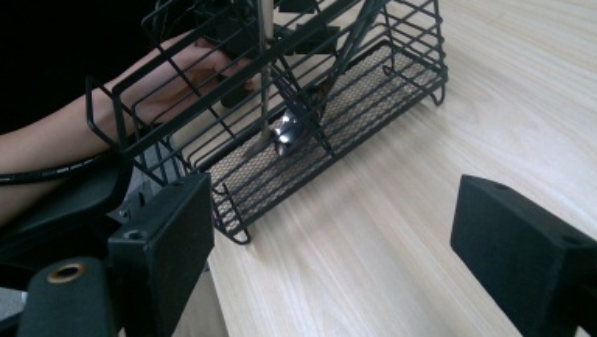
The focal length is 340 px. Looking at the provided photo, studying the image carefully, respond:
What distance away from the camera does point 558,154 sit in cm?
21.4

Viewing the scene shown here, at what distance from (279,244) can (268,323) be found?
57 millimetres

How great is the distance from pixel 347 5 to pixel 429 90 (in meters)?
0.104

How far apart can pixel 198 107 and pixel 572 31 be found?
0.289 meters

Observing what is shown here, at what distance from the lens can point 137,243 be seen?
0.063 meters

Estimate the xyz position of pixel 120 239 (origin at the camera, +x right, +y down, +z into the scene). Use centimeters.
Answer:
(-3.4, 1.4, 6.4)

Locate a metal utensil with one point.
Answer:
(269,75)

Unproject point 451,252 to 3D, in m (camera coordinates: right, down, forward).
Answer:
(0.094, 0.052, 0.207)

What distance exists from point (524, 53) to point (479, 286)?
0.193m

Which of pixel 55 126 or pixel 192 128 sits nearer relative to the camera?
pixel 55 126

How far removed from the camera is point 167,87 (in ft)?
0.994

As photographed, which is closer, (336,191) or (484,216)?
(484,216)

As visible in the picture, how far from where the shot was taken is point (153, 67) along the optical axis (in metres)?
0.225

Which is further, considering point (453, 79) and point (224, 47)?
point (224, 47)

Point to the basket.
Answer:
[344, 83]

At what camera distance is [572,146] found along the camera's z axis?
0.213 metres

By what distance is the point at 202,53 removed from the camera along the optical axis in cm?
29.6

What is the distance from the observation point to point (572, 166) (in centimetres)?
20.6

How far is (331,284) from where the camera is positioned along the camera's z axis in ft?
0.740
